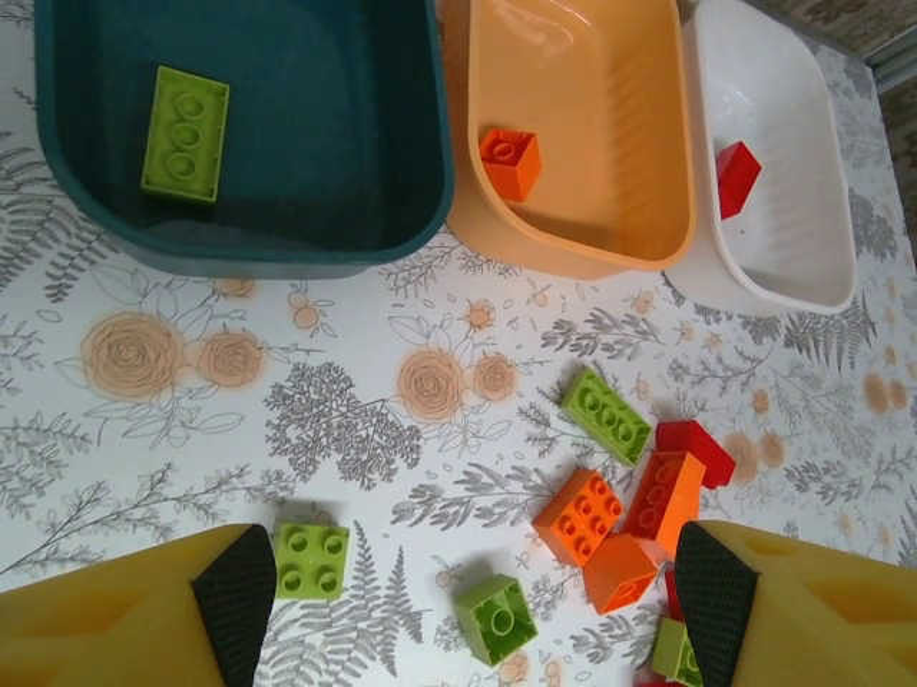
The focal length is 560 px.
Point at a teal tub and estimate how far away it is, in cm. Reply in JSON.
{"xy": [285, 173], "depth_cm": 29.6}
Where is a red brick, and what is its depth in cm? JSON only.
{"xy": [737, 178], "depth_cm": 44.5}
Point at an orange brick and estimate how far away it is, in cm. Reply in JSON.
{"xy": [510, 161], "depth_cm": 34.2}
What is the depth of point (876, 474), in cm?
50.3
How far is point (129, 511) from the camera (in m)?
0.238
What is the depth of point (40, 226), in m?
0.243
